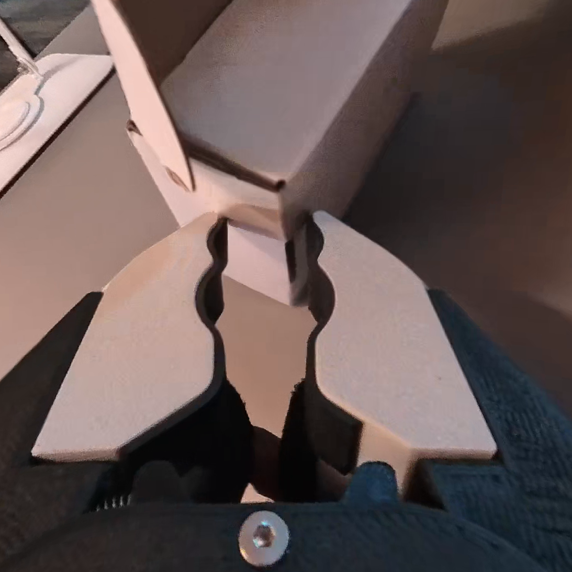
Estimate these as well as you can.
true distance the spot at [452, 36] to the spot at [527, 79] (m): 0.062
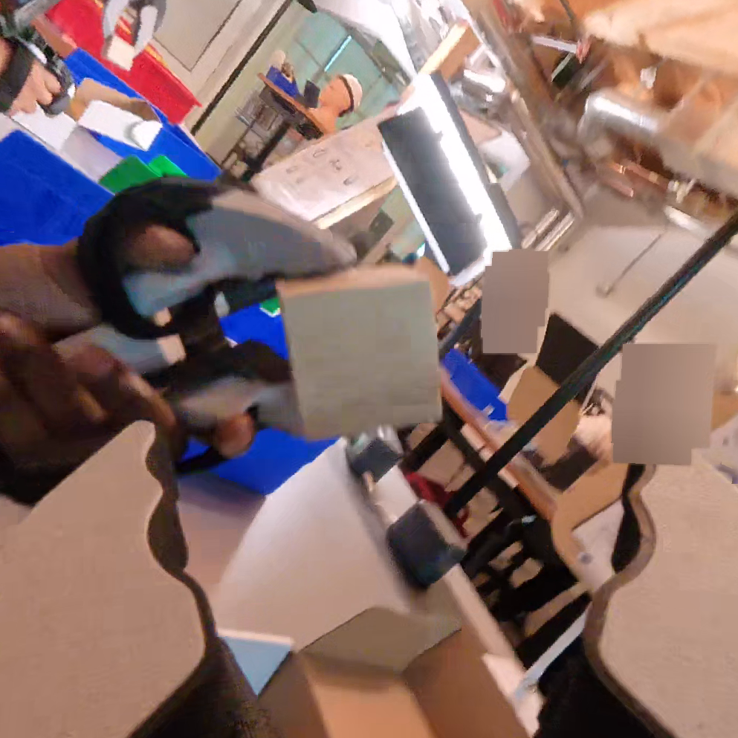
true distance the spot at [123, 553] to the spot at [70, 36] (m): 1.985
